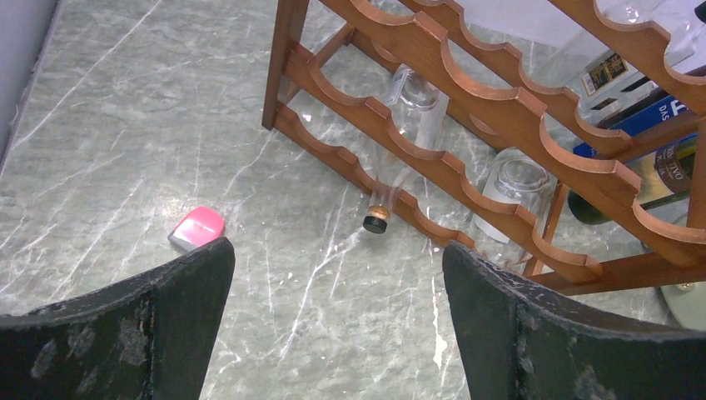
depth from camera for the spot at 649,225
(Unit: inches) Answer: The spot at 649,225 sits about 11.6 in away.
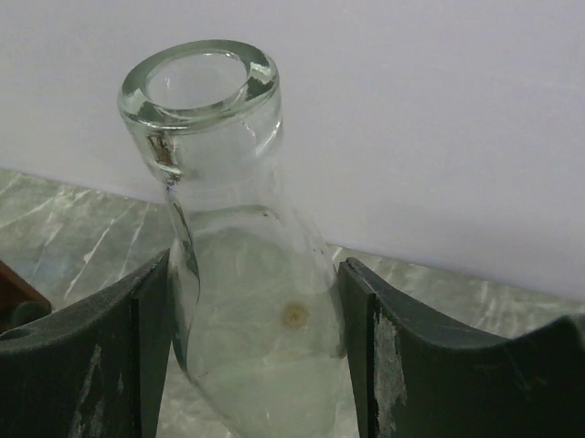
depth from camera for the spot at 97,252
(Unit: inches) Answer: The spot at 97,252 sits about 17.7 in away.
